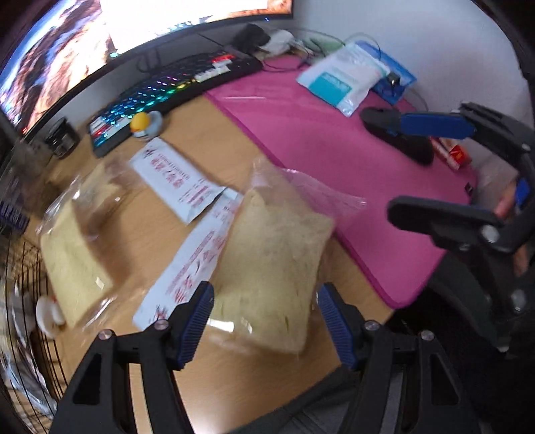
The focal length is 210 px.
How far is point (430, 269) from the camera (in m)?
0.15
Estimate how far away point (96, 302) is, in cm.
12.8
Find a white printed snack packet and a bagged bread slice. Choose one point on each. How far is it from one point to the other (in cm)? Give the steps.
White printed snack packet: at (173, 178), depth ≈ 18.6 cm
Bagged bread slice: at (266, 273), depth ≈ 13.4 cm
Gap in the image plane ≈ 12.1 cm
Depth gap = 18.6 − 13.4 = 5.2 cm
Total distance = √(gap in the image plane² + depth gap²) = √(12.1² + 5.2²) = 13.2 cm
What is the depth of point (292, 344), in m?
0.12
